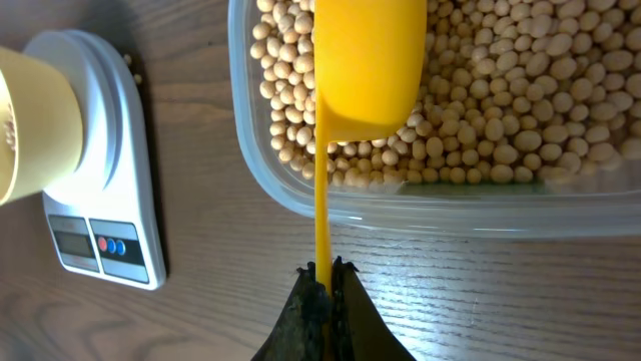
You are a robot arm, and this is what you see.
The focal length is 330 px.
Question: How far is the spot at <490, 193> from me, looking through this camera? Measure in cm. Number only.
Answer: 10.7

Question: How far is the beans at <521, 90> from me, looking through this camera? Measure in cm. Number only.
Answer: 11.2

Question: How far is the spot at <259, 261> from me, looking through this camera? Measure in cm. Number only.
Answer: 23.2

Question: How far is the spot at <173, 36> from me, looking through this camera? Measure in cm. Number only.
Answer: 24.5

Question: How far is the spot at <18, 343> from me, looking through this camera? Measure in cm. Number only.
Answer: 44.9

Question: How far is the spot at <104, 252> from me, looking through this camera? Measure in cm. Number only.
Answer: 29.1

